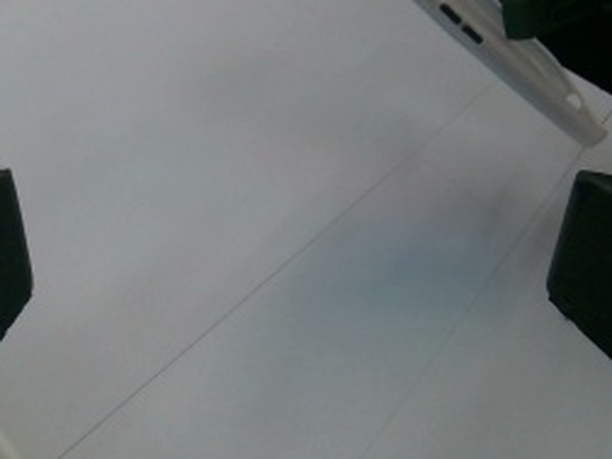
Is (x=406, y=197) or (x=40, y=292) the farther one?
(x=406, y=197)

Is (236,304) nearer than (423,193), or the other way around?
(236,304)

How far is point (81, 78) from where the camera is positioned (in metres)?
0.337

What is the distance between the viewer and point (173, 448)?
0.220 meters

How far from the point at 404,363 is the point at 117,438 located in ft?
0.484

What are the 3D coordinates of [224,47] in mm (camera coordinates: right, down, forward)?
(-63, -140, 402)

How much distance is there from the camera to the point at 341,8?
489 millimetres

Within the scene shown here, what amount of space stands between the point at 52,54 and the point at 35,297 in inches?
7.41

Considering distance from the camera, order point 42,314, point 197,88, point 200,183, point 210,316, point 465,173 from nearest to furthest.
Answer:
point 42,314, point 210,316, point 200,183, point 197,88, point 465,173

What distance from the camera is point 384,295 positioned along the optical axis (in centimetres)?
30.5

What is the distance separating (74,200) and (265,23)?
0.242 m

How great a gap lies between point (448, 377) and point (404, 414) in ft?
0.116

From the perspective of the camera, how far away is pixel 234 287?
0.277 m

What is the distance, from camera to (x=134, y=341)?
0.795ft

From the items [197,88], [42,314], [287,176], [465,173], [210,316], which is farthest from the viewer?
[465,173]

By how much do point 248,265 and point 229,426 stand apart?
0.288ft

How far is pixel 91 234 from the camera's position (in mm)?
270

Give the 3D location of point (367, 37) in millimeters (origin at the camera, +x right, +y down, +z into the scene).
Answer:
(53, -168, 470)

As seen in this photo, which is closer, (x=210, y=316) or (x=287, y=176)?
(x=210, y=316)

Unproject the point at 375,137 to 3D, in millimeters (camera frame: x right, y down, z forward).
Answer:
(49, -67, 389)

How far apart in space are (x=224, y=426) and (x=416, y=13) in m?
0.438

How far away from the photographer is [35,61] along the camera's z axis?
13.16 inches

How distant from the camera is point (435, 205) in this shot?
0.364 meters
